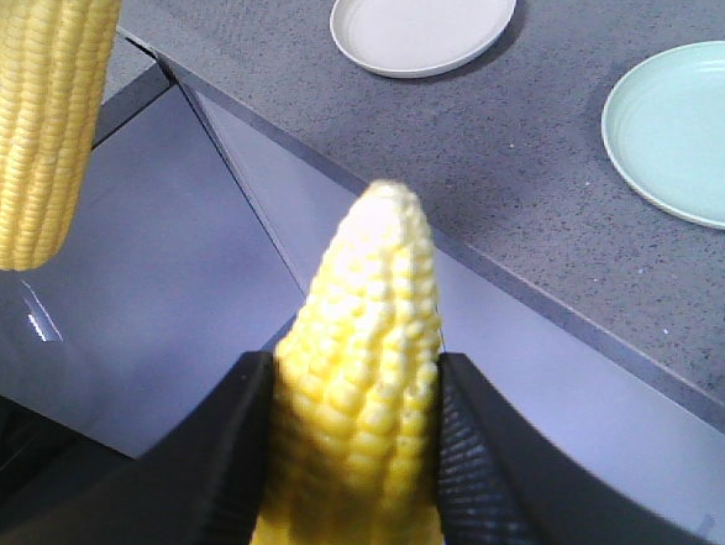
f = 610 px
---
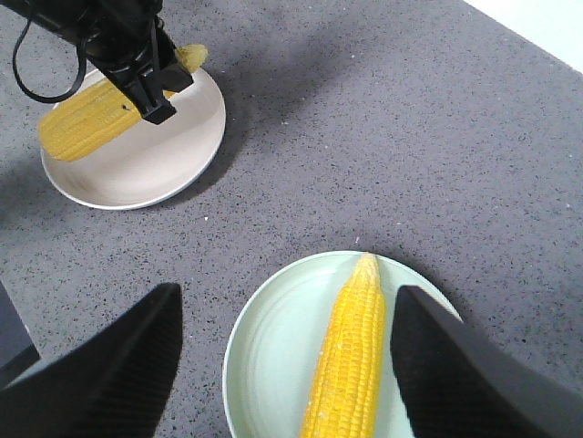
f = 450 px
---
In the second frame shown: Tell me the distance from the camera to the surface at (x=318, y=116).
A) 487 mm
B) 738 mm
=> A
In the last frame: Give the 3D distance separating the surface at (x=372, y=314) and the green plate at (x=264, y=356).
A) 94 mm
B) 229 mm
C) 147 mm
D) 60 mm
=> A
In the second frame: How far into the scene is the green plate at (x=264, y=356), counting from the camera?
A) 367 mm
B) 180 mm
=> A
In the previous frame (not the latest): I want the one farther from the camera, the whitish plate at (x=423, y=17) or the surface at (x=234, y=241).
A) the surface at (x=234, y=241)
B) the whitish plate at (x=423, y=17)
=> A
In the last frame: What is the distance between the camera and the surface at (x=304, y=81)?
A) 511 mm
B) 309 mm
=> A
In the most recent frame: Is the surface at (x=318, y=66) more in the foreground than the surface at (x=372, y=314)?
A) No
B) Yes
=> A
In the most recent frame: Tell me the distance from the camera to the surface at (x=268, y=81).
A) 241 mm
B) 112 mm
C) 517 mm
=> C
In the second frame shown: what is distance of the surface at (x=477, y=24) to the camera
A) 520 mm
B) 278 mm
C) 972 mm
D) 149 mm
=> A
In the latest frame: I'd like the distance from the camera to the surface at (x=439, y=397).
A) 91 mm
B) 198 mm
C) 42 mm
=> A
